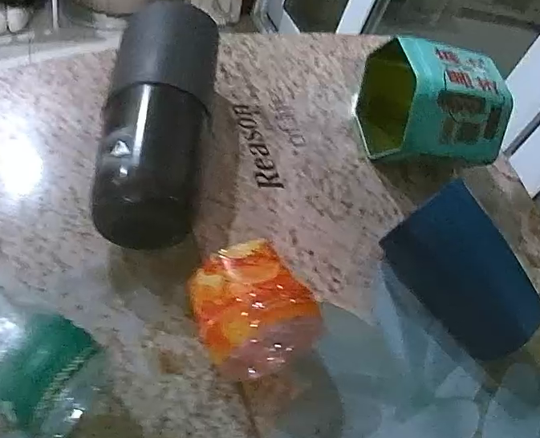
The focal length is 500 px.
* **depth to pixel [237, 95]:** 407 millimetres
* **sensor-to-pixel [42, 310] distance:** 224 millimetres
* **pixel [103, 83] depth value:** 386 millimetres
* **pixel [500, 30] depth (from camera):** 1836 millimetres
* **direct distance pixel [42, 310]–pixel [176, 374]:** 90 millimetres
